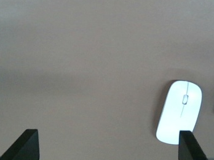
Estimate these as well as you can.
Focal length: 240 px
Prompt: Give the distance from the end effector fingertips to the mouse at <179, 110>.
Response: 9.3 inches.

